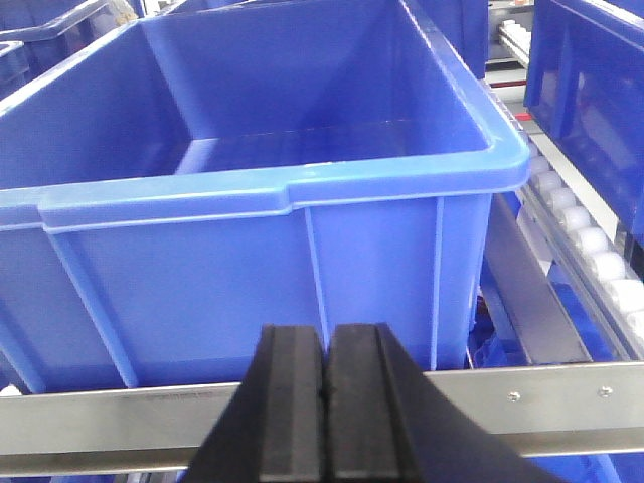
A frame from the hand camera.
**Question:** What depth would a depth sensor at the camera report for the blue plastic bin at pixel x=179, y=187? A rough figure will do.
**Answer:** Approx. 24 centimeters.

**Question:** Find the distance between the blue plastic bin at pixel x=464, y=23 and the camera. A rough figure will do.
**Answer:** Approx. 68 centimeters.

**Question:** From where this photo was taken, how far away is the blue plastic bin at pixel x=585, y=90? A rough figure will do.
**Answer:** Approx. 49 centimeters.

